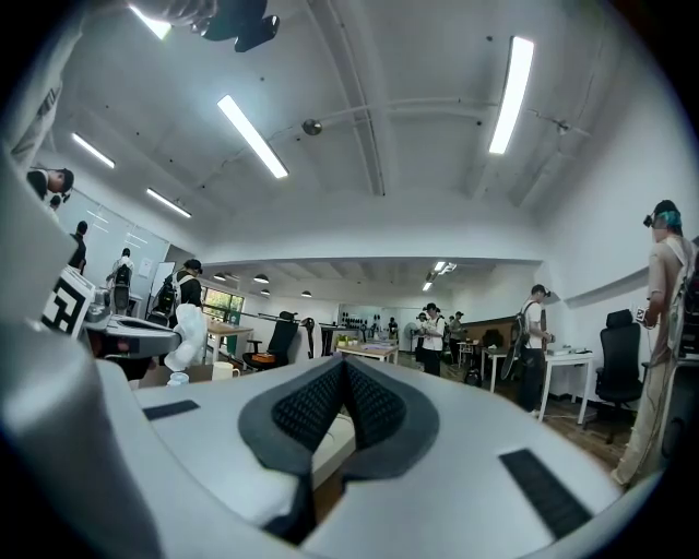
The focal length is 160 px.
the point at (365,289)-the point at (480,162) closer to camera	point at (480,162)
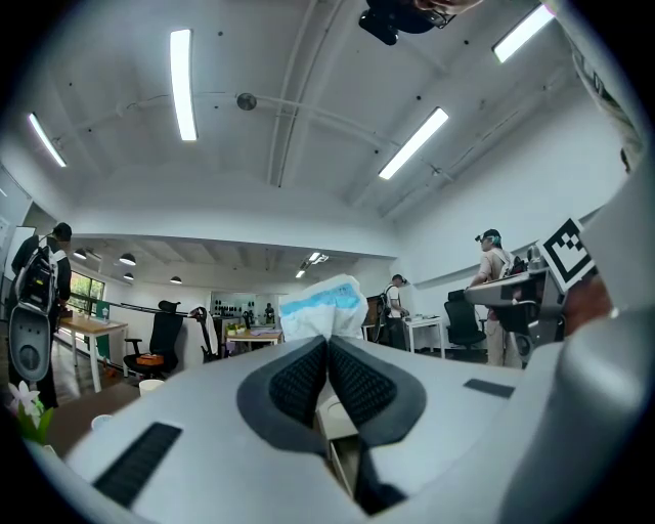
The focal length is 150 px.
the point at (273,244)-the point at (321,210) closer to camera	point at (273,244)
